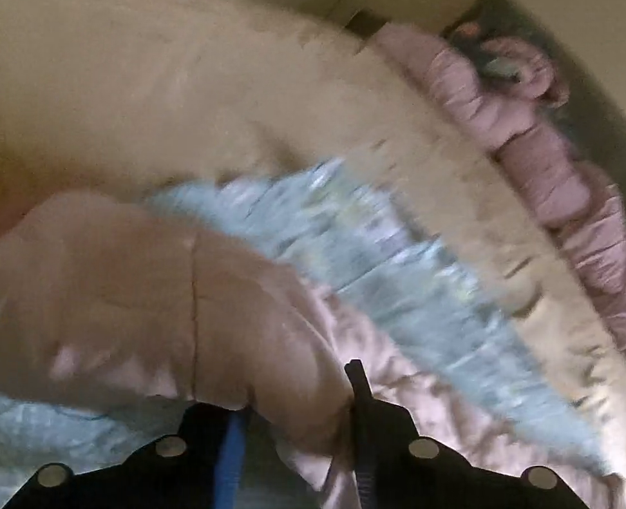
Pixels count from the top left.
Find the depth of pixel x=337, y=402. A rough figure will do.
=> 0.10 meters.
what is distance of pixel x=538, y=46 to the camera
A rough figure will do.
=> 1.16 meters.
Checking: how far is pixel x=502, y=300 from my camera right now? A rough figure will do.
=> 0.55 meters.
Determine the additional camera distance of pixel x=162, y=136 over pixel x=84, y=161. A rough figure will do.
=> 0.07 meters.
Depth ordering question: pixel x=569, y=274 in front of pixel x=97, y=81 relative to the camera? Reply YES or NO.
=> NO.
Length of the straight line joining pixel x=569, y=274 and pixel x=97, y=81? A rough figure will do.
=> 1.24 meters.
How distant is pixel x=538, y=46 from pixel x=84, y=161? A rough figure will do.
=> 1.54 meters.
